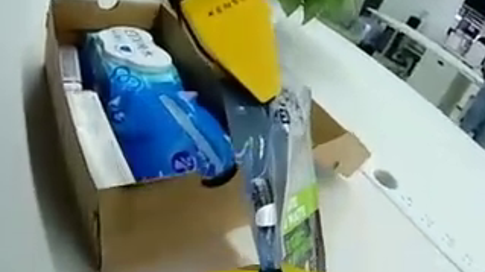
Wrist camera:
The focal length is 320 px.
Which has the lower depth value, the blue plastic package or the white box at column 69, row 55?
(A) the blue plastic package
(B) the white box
(A) the blue plastic package
